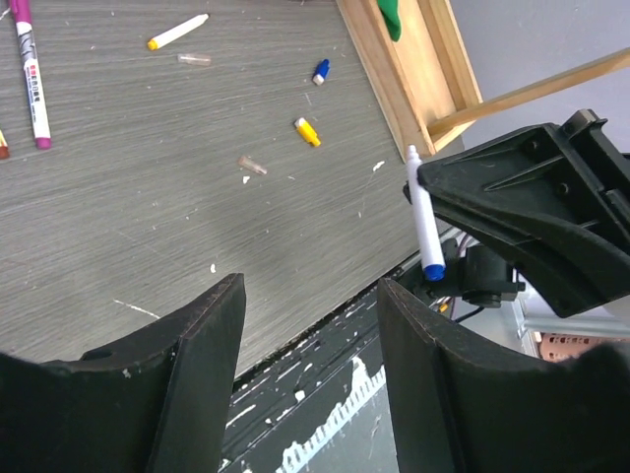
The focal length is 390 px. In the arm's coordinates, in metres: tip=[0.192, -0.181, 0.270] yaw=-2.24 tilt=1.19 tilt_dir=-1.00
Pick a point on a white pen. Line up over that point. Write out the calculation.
White pen: pixel (431, 255)
Where the gripper would land: (126, 297)
Offset right in the image ≈ 0.065 m
Offset up in the image ≈ 0.016 m
Image right, in the arm's axes = (cos(yaw), sin(yaw)) = (cos(-2.24), sin(-2.24)) = (-0.620, -0.784)
Image up, in the arm's axes = (-sin(yaw), cos(yaw)) = (0.784, -0.620)
Move = offset right · image right + offset up · image up = 0.065 · (-0.620, -0.784) + 0.016 · (0.784, -0.620) = (-0.028, -0.061) m
Target = tip + move = (0.192, -0.181) + (-0.028, -0.061) = (0.164, -0.242) m
Length of the move = √((-0.028)² + (-0.061)²) = 0.067 m
Lined up already (within 0.02 m)? 0.067 ≥ 0.02, so no
